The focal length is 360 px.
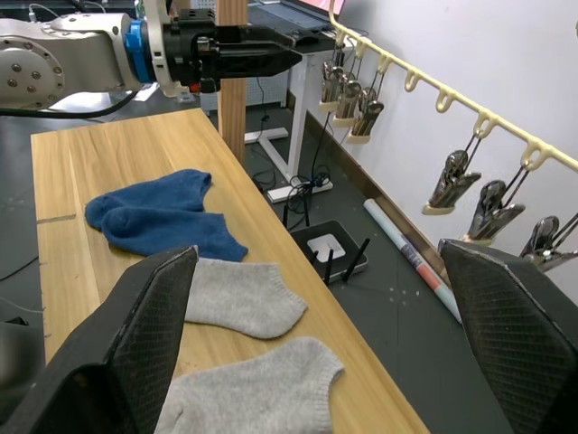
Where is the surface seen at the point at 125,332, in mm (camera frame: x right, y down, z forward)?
(-30, 21, 63)

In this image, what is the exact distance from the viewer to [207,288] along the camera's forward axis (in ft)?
1.328

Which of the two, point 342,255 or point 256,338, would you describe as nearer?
point 256,338

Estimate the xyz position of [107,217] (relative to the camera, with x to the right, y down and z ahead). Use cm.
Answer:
(-23.4, 0.4, 44.7)

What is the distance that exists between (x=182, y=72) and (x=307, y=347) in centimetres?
29.0

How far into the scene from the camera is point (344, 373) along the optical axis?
1.168 feet

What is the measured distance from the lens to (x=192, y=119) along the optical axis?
27.47 inches

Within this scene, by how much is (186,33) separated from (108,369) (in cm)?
28.3

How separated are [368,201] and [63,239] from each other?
1178 mm

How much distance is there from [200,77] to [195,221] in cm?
22.5

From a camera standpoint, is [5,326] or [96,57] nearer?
[96,57]

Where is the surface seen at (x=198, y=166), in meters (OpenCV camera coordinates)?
(-0.154, -0.079, 0.587)

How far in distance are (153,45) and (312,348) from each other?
0.316 m

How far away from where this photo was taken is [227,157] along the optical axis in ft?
2.008

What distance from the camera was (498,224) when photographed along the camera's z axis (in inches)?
11.55

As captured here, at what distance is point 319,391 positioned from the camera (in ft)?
1.105

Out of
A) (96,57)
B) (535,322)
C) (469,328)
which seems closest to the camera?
(535,322)

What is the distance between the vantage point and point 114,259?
16.99 inches

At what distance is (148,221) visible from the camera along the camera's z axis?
0.462m

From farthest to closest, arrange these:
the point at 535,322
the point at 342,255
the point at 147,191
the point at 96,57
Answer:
the point at 342,255
the point at 147,191
the point at 96,57
the point at 535,322

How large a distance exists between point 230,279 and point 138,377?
0.355 meters

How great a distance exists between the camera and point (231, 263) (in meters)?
0.428

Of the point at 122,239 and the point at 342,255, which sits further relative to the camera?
the point at 342,255
